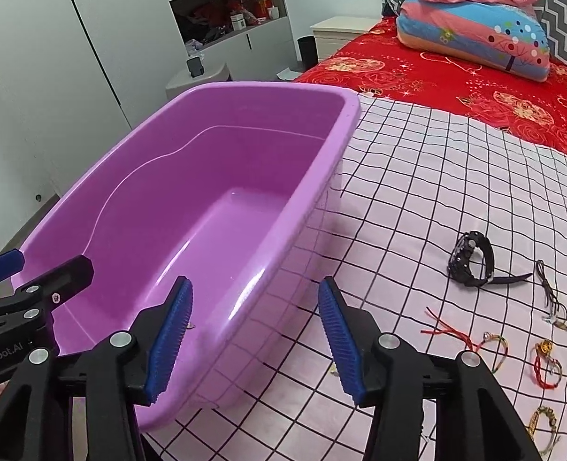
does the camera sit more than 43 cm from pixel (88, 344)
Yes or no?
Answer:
No
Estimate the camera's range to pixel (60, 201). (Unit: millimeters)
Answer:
248 mm
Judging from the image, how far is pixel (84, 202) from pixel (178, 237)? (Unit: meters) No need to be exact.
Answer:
0.16 m
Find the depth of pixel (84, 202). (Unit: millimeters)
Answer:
268 mm
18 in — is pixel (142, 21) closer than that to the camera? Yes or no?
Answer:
No
